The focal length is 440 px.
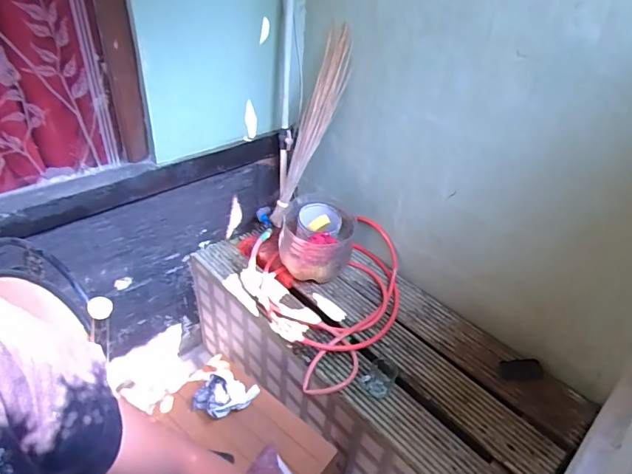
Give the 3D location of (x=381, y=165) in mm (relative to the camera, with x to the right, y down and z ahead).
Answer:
(210, -231, 1410)

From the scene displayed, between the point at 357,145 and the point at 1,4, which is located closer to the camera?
the point at 1,4

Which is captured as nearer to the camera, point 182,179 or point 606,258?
point 606,258

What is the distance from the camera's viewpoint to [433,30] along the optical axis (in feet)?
3.50

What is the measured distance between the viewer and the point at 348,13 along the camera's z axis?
120.4 cm

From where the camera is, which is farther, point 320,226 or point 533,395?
point 320,226

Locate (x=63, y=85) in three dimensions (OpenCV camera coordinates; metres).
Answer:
(-0.576, -0.347, 1.004)

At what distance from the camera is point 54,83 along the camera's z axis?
987 millimetres

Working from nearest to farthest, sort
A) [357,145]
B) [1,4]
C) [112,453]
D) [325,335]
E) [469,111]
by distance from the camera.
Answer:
[112,453] < [1,4] < [469,111] < [325,335] < [357,145]

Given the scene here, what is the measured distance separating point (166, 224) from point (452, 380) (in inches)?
38.03

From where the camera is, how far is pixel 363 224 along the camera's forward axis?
151.7 cm

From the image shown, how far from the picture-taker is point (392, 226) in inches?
56.37

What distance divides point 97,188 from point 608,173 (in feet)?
3.92

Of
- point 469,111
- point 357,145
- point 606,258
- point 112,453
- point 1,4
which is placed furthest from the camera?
point 357,145

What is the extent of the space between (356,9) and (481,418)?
1137 mm

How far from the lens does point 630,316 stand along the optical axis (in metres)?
0.99

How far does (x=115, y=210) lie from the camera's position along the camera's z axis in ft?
3.98

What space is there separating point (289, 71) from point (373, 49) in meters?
0.27

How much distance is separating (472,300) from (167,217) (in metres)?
0.96

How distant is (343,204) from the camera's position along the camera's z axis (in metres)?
1.53

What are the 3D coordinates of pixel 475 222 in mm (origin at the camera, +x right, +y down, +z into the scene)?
(441, -40, 1213)

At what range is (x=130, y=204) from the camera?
123.8 cm

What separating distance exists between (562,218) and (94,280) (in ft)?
4.21
